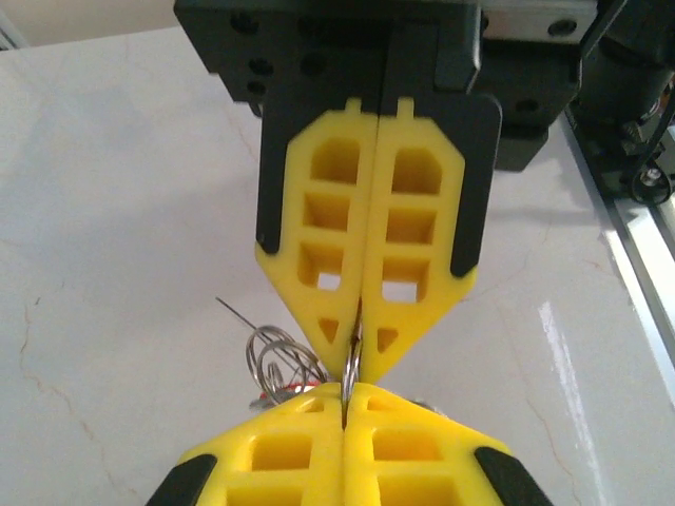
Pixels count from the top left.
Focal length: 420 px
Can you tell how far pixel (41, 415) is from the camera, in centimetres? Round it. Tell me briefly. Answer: Looking through the camera, pixel (41, 415) is about 31 centimetres away.
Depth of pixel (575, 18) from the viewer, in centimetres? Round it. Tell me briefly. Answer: The distance between the lens and pixel (575, 18) is 10 centimetres.
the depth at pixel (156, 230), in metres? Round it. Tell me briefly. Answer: Pixel (156, 230) sits 0.38 metres from the camera.
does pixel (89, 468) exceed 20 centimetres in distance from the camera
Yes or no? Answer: Yes
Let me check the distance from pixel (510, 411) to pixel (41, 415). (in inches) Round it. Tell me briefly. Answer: Pixel (41, 415) lies at a distance from pixel (510, 411) of about 13 inches.
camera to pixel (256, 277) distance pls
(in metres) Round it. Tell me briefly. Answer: Pixel (256, 277) has a depth from the camera of 0.34 metres.
